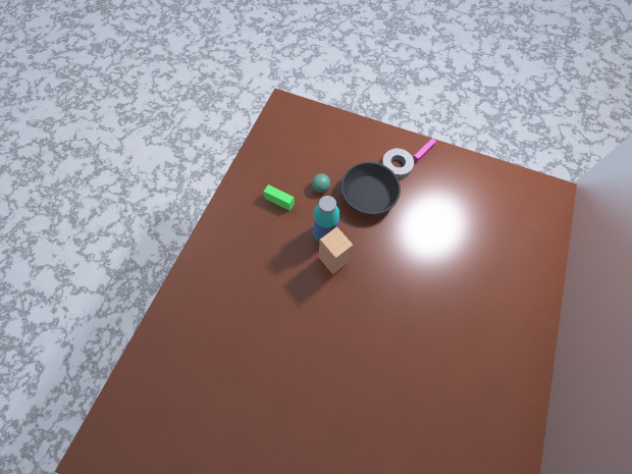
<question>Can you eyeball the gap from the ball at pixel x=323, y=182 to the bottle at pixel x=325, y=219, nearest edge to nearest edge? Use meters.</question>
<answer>0.060</answer>
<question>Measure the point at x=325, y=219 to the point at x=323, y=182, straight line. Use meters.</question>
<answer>0.132</answer>
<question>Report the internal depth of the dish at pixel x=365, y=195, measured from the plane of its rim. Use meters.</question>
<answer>0.033</answer>
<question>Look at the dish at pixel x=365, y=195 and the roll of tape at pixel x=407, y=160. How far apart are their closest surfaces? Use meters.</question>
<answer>0.007</answer>
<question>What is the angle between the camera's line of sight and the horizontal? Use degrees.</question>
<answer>69</answer>
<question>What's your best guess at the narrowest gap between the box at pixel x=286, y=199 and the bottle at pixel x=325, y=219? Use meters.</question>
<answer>0.063</answer>
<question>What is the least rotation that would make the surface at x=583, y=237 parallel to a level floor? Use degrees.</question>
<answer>90</answer>
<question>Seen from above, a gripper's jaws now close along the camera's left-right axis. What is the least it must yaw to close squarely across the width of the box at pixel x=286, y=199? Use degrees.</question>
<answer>64</answer>
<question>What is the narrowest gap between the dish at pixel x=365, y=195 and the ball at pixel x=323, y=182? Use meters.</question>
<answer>0.024</answer>
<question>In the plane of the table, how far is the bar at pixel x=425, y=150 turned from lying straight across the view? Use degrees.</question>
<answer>45</answer>
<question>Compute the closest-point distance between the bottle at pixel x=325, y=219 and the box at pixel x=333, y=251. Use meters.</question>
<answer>0.010</answer>
